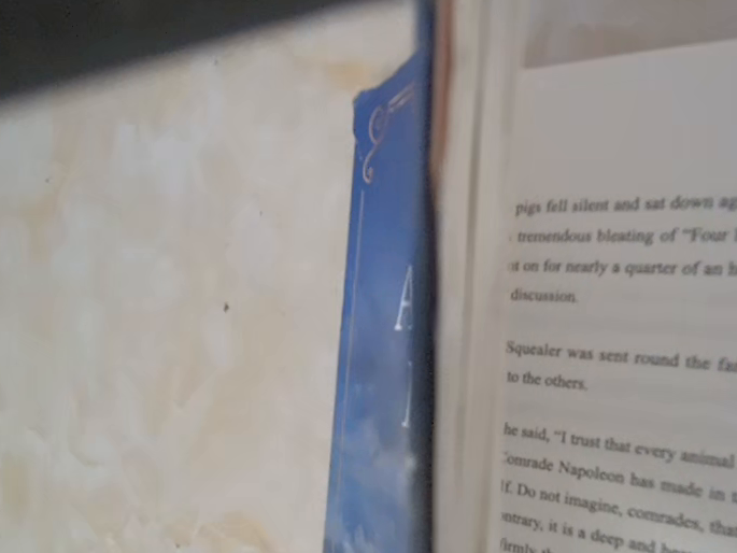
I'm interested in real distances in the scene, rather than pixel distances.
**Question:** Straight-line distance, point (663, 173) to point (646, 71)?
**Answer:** Straight line: 2.1 centimeters.

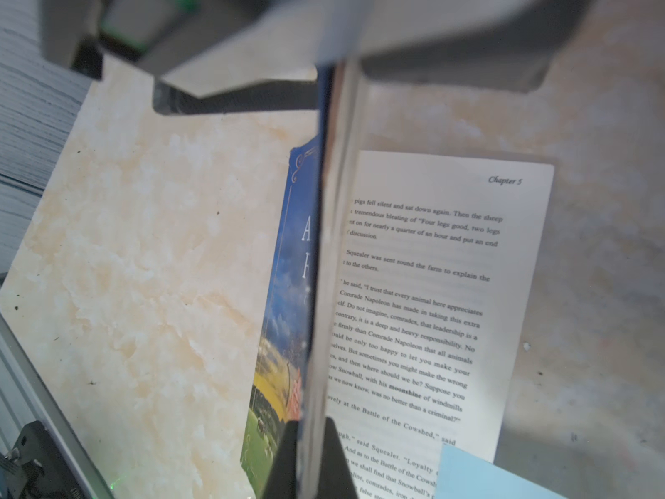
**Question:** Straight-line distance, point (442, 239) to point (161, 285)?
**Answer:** Straight line: 22.3 centimeters.

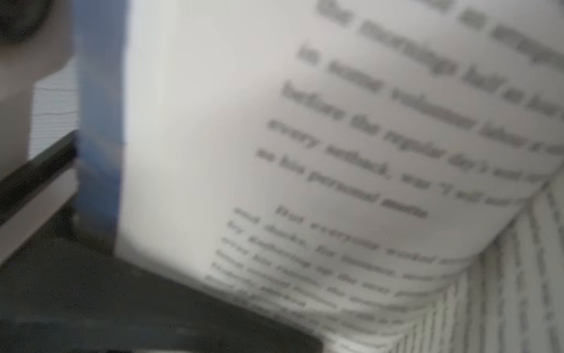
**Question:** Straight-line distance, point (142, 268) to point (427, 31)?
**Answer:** Straight line: 8.3 centimeters.

